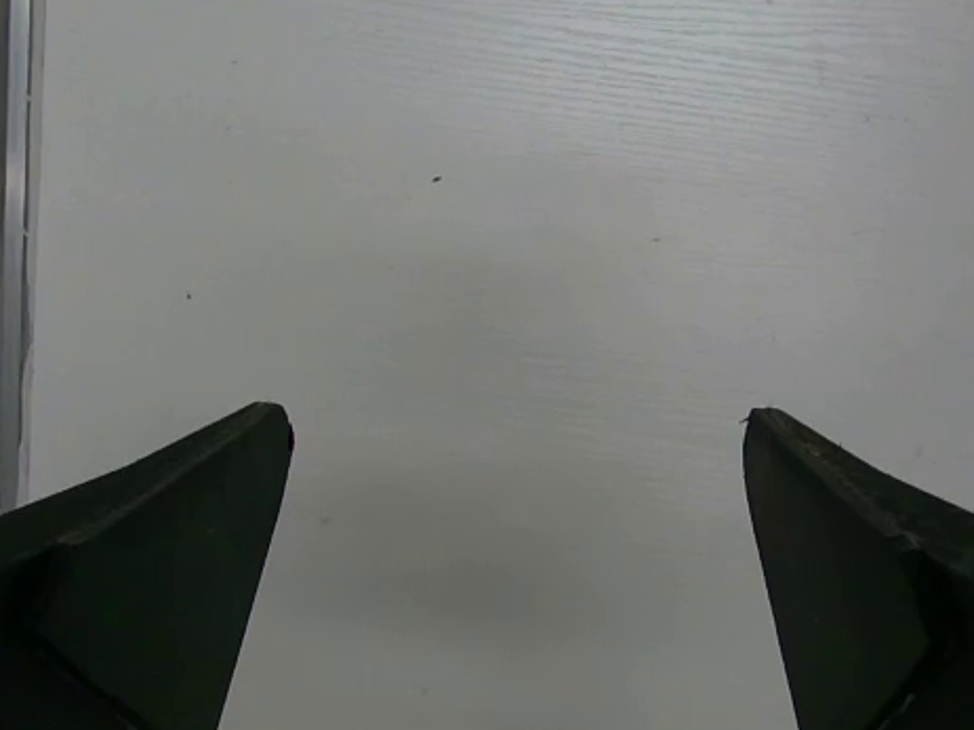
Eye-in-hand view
Operator: Could you work out how far sideways the hand has to go to line up with the metal strip at pixel x=13, y=282, in inches? Just the number. Count right as positive.
Robot: -10.3
Operator: Given the gripper's current pointing direction, how far ahead of the fingertips is the metal strip at pixel x=13, y=282, in inches? Just the number.
Robot: 7.7
